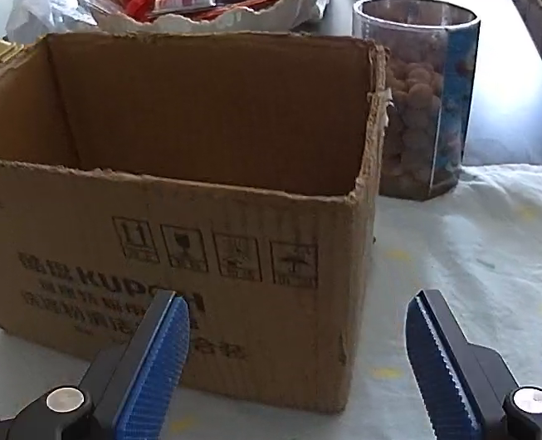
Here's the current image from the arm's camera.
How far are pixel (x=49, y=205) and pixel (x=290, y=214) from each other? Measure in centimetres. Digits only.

10.4

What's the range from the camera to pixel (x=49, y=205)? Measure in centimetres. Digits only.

20.0

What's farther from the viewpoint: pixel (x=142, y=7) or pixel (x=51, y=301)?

pixel (x=142, y=7)

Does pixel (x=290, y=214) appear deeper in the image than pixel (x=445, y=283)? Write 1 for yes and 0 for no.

0

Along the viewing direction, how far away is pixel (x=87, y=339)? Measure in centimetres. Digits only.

27.3

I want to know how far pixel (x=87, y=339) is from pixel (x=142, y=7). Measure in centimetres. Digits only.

40.5

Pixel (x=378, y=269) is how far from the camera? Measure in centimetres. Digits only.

33.8

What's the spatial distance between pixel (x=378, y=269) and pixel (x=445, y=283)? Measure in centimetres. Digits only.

4.6

